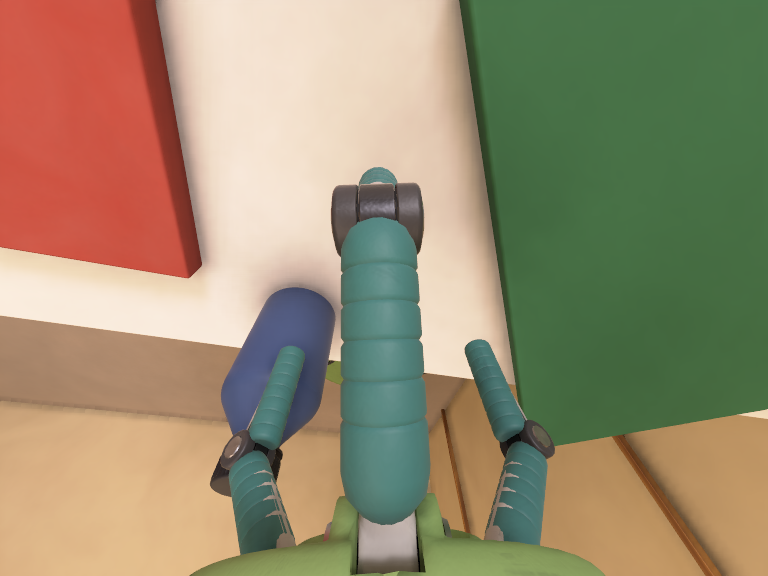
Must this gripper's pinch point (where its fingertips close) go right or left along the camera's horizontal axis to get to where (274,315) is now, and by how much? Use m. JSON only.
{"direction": "left", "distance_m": 0.070}

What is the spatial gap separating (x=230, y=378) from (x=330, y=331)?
0.228 feet

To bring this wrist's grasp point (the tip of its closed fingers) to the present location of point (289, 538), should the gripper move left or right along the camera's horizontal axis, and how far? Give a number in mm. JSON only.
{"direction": "left", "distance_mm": 26}

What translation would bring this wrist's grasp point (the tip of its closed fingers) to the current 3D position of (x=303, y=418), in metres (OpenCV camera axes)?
(-0.044, 0.062, 0.017)

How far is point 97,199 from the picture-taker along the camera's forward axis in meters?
0.146

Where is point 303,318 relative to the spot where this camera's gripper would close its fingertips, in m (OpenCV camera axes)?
(-0.052, 0.010, 0.046)

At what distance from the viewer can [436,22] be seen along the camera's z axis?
0.397 feet

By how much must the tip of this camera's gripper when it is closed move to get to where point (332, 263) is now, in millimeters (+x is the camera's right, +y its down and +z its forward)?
(-36, -27, 61)

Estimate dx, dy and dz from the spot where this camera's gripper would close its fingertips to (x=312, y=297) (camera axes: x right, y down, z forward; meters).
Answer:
(-0.051, -0.003, 0.065)

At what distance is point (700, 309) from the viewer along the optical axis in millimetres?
206

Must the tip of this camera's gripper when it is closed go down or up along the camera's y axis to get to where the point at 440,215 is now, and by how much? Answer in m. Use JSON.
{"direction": "up", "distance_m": 0.056}

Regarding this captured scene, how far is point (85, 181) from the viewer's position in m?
0.140

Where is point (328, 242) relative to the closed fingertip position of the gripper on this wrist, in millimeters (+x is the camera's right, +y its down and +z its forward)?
(-37, -41, 51)

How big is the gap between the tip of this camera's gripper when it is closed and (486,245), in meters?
0.098

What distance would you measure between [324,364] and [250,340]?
47mm

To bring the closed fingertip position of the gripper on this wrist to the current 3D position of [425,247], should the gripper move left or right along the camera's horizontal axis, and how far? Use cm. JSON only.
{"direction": "right", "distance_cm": 2.9}

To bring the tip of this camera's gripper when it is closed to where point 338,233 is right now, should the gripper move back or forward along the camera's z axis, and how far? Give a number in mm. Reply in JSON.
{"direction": "back", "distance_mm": 85}

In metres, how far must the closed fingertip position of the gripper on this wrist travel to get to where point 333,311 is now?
0.089

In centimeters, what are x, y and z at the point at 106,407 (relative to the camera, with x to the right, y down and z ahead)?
(-159.3, 68.6, 156.2)

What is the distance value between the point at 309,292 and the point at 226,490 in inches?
4.65
